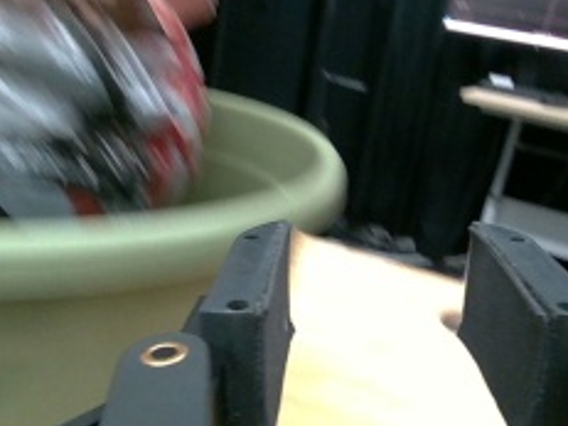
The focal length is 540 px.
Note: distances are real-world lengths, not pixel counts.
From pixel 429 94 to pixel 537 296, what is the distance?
2075mm

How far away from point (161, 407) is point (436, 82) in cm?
208.2

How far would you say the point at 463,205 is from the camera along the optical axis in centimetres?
196.0

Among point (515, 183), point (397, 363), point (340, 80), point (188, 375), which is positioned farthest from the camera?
point (515, 183)

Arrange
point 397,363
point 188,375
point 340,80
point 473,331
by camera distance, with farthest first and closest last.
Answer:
point 340,80
point 397,363
point 473,331
point 188,375

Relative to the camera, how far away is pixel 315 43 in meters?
1.55

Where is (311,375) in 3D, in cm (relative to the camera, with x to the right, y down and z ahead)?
(2.1, 12.0, 39.1)

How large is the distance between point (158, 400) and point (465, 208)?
2.02 metres

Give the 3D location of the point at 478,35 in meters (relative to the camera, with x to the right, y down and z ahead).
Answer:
(0.624, -0.568, 1.675)

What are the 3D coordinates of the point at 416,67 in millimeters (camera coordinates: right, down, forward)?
(514, -558, 2036)

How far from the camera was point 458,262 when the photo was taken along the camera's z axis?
1984 mm

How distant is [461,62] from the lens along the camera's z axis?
191.0cm

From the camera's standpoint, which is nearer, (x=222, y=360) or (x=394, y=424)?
(x=222, y=360)

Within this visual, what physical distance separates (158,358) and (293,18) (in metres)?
1.58

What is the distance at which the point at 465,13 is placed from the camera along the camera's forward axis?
5.489ft

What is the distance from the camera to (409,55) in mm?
2039

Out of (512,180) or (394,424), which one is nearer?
(394,424)

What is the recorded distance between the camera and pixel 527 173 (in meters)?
1.82

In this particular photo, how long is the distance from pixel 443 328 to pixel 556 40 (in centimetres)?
144.3

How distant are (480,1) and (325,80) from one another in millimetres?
565

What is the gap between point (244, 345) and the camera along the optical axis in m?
0.07

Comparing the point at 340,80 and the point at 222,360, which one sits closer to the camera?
the point at 222,360

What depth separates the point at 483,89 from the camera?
1.53m
